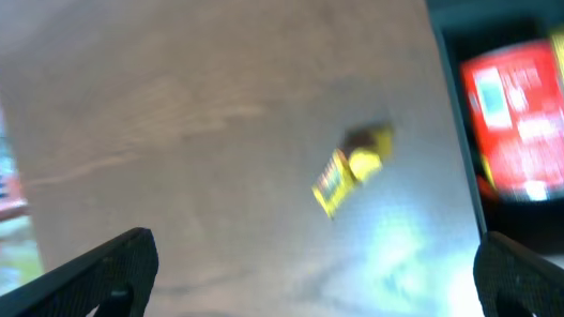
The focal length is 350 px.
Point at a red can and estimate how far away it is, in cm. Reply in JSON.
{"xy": [518, 106], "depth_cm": 24.0}
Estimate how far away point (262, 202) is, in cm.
41.0
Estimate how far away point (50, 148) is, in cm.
55.0
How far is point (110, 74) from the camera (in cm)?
48.3
